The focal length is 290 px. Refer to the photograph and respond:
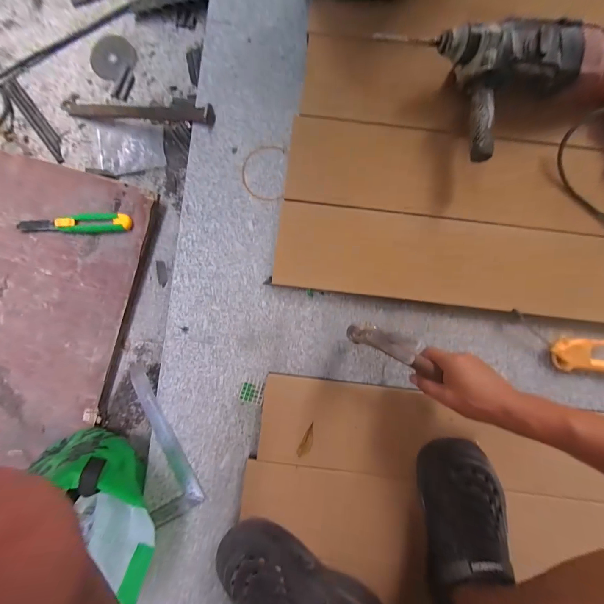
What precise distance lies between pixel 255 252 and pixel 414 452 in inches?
17.57

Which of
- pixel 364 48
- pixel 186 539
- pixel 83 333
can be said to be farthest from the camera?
pixel 83 333

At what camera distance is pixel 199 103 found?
54.2cm

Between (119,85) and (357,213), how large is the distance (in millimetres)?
572

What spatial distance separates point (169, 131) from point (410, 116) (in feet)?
1.551

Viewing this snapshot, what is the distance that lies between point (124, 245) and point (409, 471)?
66.7cm

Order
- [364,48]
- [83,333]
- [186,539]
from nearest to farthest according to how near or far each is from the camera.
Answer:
[364,48] < [186,539] < [83,333]

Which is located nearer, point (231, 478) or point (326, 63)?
point (326, 63)

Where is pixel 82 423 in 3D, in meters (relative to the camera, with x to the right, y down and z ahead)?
(-0.423, 0.234, 0.568)

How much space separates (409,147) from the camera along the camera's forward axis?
1.630ft

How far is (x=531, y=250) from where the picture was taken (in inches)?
19.91

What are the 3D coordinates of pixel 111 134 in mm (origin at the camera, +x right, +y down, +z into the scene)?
(-398, -349, 614)

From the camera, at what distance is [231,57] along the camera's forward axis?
21.47 inches

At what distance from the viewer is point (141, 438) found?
59.8 cm

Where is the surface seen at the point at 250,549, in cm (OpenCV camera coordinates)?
(-7.7, 36.8, 43.8)

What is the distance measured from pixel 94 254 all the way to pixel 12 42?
50.2cm

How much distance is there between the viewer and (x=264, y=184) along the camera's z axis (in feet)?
1.769

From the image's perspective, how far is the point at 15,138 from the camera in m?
0.614

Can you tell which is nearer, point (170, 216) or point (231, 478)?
point (231, 478)

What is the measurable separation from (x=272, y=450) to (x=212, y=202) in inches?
17.64

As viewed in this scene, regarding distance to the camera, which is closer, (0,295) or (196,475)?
(196,475)

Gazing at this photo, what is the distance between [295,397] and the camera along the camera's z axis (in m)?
0.495

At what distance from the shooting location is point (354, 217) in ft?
1.773
